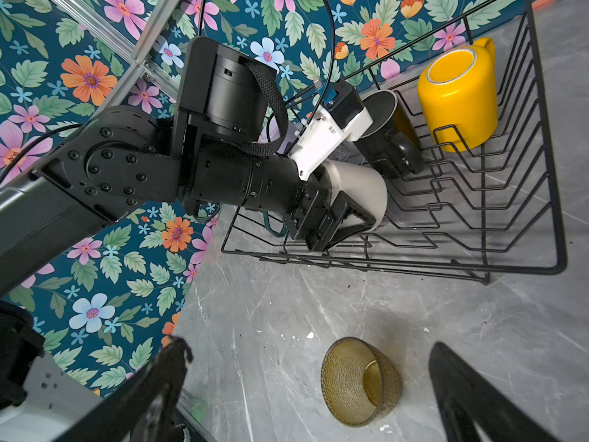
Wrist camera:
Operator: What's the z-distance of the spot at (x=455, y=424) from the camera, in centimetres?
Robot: 7.9
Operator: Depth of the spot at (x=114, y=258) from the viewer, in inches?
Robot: 27.4
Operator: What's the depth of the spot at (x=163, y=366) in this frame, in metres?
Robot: 0.084
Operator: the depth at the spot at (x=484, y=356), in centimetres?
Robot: 25.1
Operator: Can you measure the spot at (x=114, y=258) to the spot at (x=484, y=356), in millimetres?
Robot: 817
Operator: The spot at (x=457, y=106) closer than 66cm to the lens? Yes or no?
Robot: Yes.
